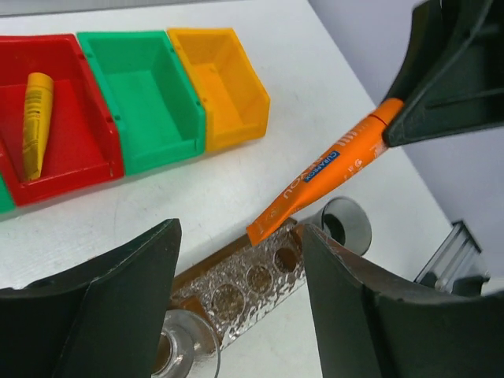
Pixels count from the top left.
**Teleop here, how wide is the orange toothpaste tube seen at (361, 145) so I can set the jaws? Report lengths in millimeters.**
Roughly 23 millimeters.

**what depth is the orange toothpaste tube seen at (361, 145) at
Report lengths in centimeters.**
Roughly 21.6 centimeters.

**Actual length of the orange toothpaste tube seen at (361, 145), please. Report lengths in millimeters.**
Roughly 136 millimeters.

